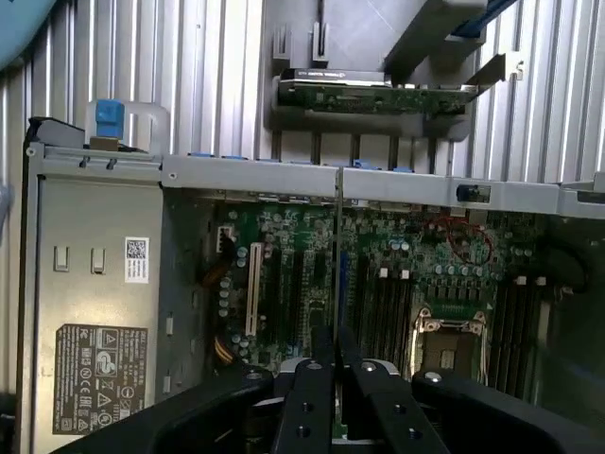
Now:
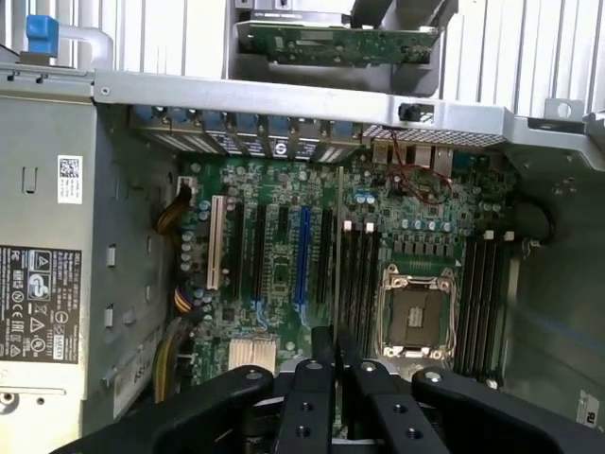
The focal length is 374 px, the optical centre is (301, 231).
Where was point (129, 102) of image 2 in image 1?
[196, 186]
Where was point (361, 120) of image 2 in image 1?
[421, 202]
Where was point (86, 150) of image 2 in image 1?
[152, 232]
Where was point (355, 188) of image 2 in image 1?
[390, 234]
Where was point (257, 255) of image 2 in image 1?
[294, 301]
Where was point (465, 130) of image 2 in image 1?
[520, 209]
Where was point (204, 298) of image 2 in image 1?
[241, 343]
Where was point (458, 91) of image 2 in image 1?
[488, 132]
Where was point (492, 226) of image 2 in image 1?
[523, 271]
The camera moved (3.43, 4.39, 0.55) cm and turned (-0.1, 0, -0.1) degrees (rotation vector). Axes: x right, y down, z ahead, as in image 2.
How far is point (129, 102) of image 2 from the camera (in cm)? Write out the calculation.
Same point in image 1: (196, 186)
Lens distortion: small
Corrected for the turn = (196, 186) rotated by (0.1, 0, 0.1) degrees = (196, 185)
Shift in y = 185 - 102 = 83 px
Pixels from centre = 185 - 231 = -46 px
Depth = (focal length × move down - pixels from centre × move ahead) / shift = (374 × 4.39 - (-46) × 0.55) / 83 = (1641.86 - (-25.3)) / 83 = 1667.16 / 83 = 20.1 cm
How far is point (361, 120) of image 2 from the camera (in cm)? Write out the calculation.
Same point in image 1: (421, 202)
Lens distortion: small
Corrected for the turn = (421, 202) rotated by (0.1, 0, 0.1) degrees = (421, 202)
Shift in y = 202 - 120 = 82 px
Pixels from centre = 202 - 231 = -29 px
Depth = (focal length × move down - pixels from centre × move ahead) / shift = (374 × 4.39 - (-29) × 0.55) / 82 = (1641.86 - (-15.95)) / 82 = 1657.81 / 82 = 20.2 cm
